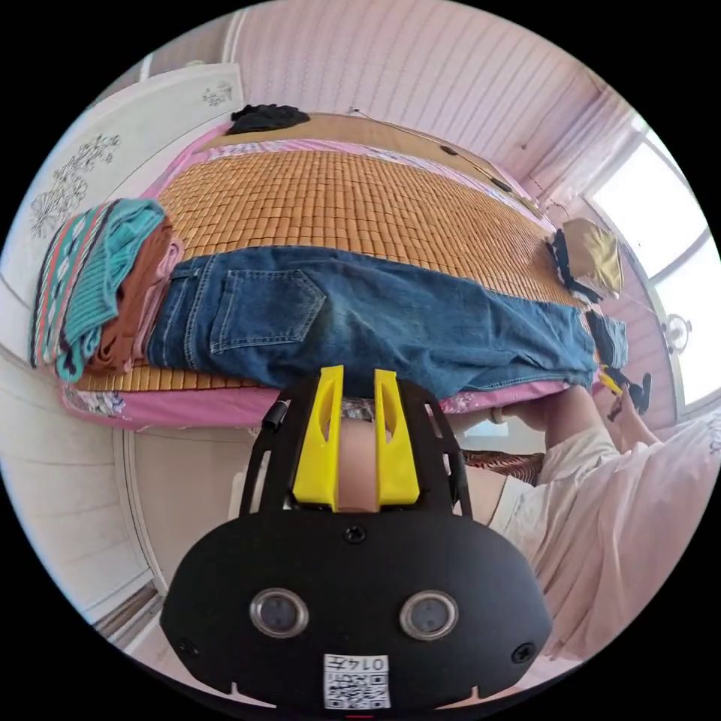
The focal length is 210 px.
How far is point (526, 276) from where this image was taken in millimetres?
697

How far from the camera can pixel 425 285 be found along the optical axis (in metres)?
0.482

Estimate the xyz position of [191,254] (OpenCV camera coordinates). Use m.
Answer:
(-0.461, -0.302, 0.400)

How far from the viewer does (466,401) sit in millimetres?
467

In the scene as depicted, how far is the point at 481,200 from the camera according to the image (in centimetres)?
85.3

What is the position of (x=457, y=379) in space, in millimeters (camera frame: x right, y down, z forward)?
(203, 24, 437)

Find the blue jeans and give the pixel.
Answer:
[375, 315]

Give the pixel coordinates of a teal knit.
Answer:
(82, 285)

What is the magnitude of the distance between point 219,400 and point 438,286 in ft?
1.815

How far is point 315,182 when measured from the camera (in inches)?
22.75

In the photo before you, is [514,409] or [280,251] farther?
[514,409]

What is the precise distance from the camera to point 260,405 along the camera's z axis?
1.232 ft

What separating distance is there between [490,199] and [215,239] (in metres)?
1.449

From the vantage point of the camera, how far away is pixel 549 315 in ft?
2.075

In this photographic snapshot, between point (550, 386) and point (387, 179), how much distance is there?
103.7 cm

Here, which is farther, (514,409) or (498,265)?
(514,409)

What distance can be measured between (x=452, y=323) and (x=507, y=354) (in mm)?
199

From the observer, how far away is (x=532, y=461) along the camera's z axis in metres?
0.514

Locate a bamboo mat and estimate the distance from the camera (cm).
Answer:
[338, 195], 56.8 cm

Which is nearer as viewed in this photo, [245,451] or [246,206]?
[246,206]
